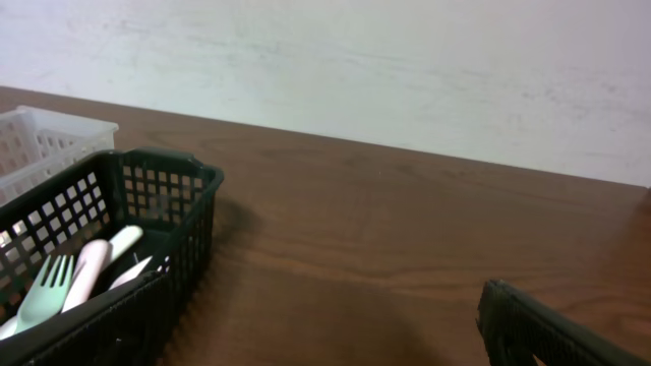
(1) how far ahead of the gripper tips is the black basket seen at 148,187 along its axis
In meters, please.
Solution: 0.220 m.
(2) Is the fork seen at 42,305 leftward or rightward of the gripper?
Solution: Left.
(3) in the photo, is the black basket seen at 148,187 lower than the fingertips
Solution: No.
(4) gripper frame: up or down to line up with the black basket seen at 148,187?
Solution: Down.
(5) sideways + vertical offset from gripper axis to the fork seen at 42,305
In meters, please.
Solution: Left: 0.209 m / down: 0.113 m.
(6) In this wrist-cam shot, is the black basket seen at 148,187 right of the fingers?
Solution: No.
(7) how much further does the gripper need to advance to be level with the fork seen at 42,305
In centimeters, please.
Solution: 10.9 cm.
